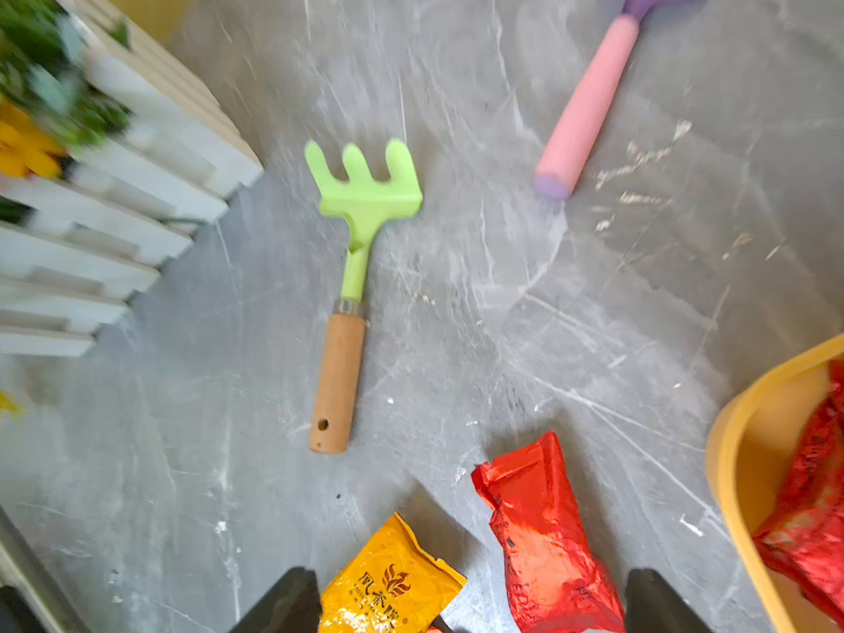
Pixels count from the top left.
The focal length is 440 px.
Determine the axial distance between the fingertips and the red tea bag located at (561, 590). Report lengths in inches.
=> 3.2 in from the fingertips.
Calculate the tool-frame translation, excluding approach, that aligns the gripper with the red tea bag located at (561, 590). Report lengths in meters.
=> Shift 0.047 m right and 0.114 m down.
